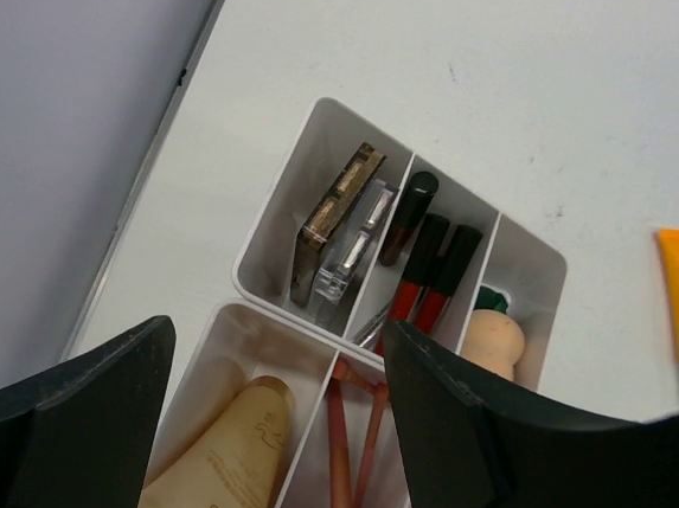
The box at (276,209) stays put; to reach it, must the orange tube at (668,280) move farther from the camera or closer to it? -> closer
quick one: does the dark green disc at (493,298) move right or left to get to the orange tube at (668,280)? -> right
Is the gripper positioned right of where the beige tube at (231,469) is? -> yep
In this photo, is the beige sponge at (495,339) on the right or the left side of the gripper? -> right
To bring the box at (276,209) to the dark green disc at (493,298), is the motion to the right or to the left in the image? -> right
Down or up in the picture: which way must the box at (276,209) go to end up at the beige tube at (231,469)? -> down
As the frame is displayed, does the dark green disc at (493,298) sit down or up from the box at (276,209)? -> down
